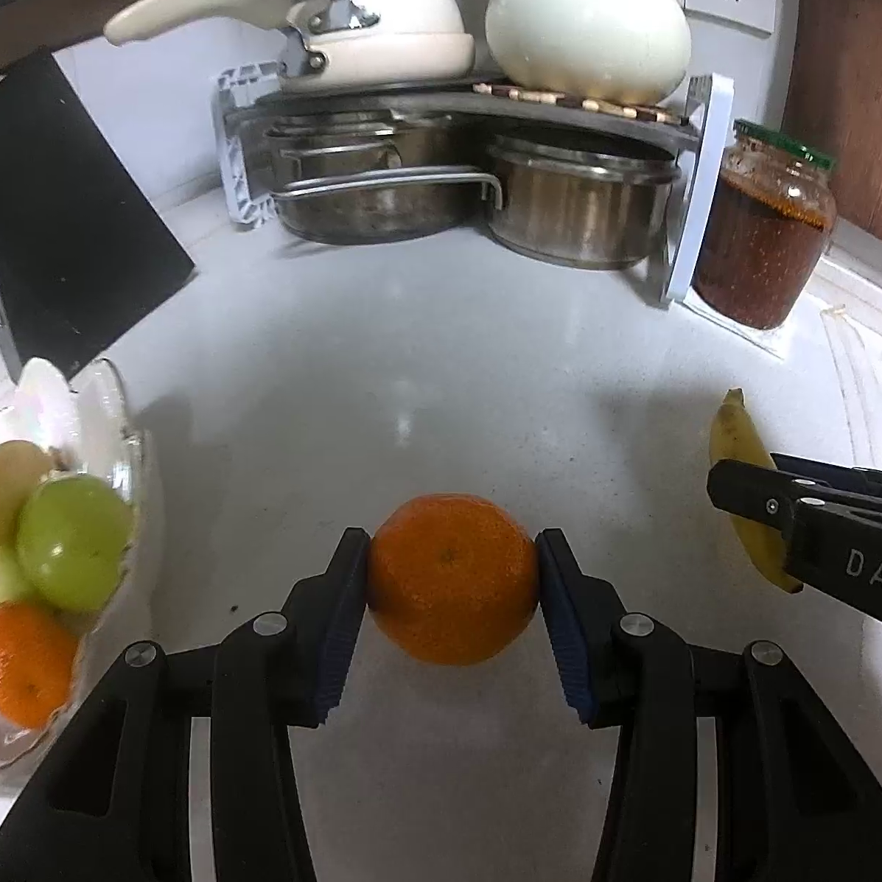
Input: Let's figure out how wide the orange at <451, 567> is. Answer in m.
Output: 0.041 meters
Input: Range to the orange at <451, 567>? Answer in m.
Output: 0.100 meters
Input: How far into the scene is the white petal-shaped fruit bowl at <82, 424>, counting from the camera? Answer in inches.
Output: 5.9 inches
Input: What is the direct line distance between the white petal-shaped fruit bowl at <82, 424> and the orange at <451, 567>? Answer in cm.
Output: 17.2 centimeters
